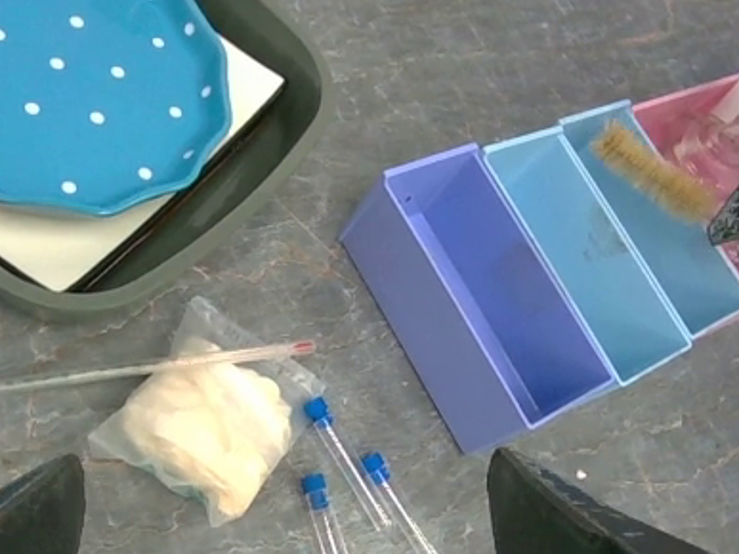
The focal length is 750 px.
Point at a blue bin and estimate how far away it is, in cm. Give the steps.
Location: (633, 321)
Endpoints: (520, 138), (658, 365)
Span in pixels = √((658 − 520)² + (365 − 138)²) = 266 px
Physical span ≈ 17.1 cm
Distance from the camera = focal length × physical span / span in pixels = 750 × 17.1 / 266 = 48.2 cm
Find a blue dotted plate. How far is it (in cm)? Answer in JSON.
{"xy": [25, 50], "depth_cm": 40.0}
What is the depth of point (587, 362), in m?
0.45
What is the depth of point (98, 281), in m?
0.40
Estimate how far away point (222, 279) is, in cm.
45.5
